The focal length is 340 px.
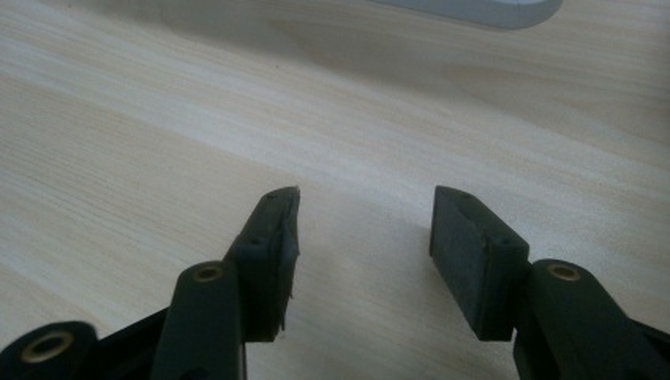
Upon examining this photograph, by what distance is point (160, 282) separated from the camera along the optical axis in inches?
5.19

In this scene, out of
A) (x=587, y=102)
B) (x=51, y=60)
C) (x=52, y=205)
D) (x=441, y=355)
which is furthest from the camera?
(x=51, y=60)

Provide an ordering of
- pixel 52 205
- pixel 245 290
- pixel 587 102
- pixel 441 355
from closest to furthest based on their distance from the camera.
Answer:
pixel 245 290, pixel 441 355, pixel 587 102, pixel 52 205

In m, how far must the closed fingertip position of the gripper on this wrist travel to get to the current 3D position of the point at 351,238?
0.018

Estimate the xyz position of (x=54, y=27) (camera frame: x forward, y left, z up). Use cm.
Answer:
(19.2, 15.8, 9.1)

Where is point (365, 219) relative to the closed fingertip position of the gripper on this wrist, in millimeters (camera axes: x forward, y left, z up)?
(15, -3, -4)

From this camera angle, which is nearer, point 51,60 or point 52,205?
point 52,205

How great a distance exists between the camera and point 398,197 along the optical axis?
0.422ft

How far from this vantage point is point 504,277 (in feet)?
0.226

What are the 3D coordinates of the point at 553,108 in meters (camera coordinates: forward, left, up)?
(0.130, -0.084, 0.031)

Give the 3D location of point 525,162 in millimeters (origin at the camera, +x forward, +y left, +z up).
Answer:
(125, -70, 10)

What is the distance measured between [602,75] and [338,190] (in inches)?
4.38

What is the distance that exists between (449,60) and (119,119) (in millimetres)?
153

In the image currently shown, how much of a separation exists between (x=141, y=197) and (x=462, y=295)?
0.434 ft

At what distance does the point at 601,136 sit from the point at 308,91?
114 millimetres

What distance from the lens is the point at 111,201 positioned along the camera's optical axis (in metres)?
0.148

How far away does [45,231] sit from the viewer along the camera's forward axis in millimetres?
148

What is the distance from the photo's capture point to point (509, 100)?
134 millimetres

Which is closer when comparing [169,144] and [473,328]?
[473,328]

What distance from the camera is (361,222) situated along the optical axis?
12.8 centimetres

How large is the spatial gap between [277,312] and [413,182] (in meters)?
0.076

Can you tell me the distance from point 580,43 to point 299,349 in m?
0.160

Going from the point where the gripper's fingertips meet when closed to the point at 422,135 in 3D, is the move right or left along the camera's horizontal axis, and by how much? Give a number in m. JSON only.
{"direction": "right", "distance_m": 0.026}

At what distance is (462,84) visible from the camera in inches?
5.50

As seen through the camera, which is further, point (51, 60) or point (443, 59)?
point (51, 60)

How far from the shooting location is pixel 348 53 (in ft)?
0.504

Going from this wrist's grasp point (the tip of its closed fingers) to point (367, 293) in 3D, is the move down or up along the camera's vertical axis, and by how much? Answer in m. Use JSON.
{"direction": "down", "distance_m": 0.029}
